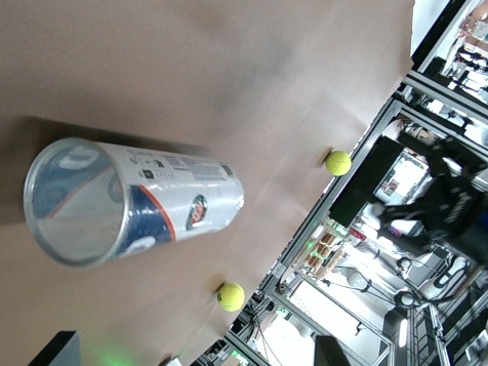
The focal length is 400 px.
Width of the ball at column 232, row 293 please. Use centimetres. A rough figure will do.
~7 centimetres
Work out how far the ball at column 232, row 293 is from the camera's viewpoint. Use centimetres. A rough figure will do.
~94 centimetres
